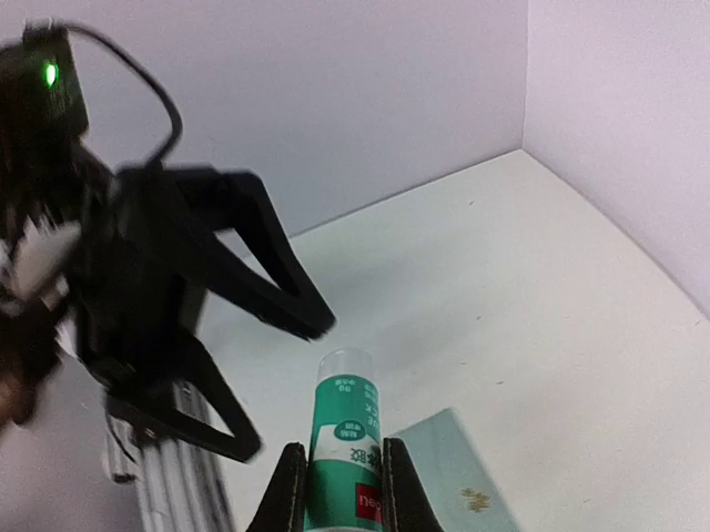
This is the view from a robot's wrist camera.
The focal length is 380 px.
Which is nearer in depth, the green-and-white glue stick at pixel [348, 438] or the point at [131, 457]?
green-and-white glue stick at pixel [348, 438]

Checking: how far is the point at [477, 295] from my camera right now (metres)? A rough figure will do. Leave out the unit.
0.52

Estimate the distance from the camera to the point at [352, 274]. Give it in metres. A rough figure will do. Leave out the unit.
0.59

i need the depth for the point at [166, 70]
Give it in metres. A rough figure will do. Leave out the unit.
0.41

